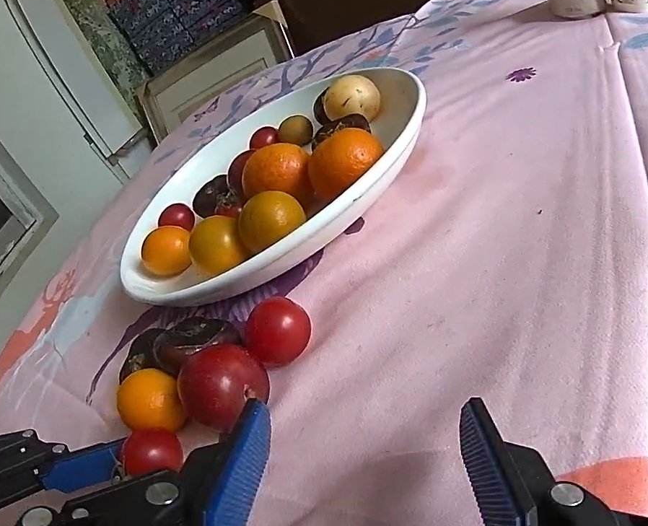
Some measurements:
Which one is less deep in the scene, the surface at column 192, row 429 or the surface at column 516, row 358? the surface at column 516, row 358
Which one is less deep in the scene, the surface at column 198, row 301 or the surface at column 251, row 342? the surface at column 251, row 342
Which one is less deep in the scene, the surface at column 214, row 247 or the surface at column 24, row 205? the surface at column 214, row 247
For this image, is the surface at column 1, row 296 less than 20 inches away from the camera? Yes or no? no
